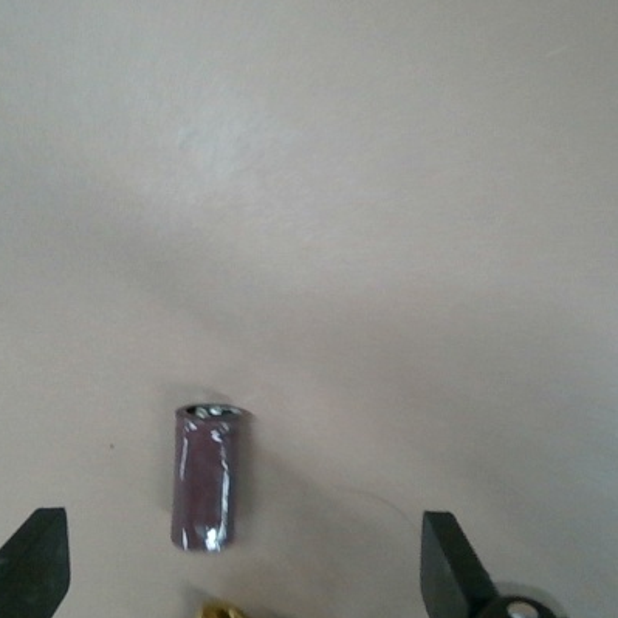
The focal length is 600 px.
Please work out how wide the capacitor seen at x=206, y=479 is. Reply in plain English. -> The width across the capacitor seen at x=206, y=479 works out to 28 mm.
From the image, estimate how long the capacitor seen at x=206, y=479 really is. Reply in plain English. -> The length of the capacitor seen at x=206, y=479 is about 66 mm.
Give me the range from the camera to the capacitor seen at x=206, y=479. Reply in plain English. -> The distance from the camera to the capacitor seen at x=206, y=479 is 266 mm.
